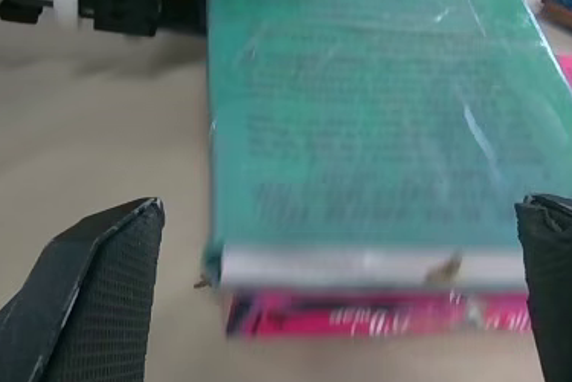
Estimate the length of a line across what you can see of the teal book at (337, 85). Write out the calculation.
Real span ≈ 14.9 cm
Opposite edges: (210, 84), (568, 87)
Apparent span = √((568 - 210)² + (87 - 84)²) = 358 px
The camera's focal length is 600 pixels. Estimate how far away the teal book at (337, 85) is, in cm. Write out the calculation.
Distance = focal length × real span / apparent span = 600 × 14.9 / 358 = 25.0 cm
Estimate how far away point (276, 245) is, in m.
0.186
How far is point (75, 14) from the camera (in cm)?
25.8
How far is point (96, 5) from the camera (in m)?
0.258
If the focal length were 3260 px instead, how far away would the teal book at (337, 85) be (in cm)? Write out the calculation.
Distance = focal length × real span / apparent span = 3260 × 14.9 / 358 = 135.7 cm
